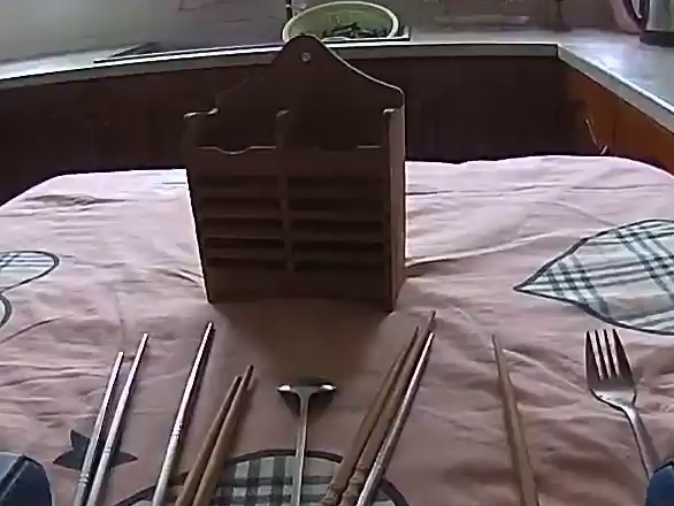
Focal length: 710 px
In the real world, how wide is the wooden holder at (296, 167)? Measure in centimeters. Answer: 14.3 cm
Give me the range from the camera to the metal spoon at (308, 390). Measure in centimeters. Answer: 38.4 cm
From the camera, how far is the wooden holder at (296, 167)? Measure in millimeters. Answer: 445 mm
